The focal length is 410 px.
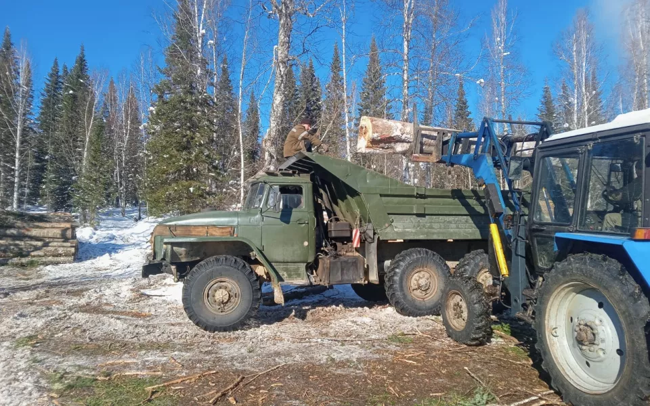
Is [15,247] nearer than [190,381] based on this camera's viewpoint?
No

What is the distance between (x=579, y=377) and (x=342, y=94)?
54.4ft

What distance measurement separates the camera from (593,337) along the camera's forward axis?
12.1ft

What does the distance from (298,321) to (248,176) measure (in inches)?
508

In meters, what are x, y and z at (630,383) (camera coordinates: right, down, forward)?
(2.35, 1.39, 3.19)

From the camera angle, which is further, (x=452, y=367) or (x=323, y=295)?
(x=323, y=295)

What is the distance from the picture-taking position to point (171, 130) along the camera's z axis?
741 inches

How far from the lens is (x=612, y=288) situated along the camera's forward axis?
3373mm

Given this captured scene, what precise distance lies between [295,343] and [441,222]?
3.53 metres

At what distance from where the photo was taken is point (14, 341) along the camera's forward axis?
5.50 meters

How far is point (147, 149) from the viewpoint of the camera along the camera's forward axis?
25297 millimetres

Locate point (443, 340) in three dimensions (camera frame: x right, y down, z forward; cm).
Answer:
(168, 195, 588)

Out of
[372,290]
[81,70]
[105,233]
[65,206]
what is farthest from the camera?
[81,70]

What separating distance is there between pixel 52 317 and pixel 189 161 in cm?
1196

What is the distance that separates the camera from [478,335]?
5.34m

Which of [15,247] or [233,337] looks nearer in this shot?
[233,337]

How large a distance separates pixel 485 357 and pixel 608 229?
217cm

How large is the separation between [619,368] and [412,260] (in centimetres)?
409

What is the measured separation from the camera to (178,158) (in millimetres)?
18109

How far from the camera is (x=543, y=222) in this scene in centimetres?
461

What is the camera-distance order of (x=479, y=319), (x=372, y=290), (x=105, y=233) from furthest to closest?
(x=105, y=233) > (x=372, y=290) > (x=479, y=319)

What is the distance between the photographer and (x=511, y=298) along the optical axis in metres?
5.12

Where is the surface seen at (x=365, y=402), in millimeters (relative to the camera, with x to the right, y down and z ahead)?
(382, 1896, 3922)
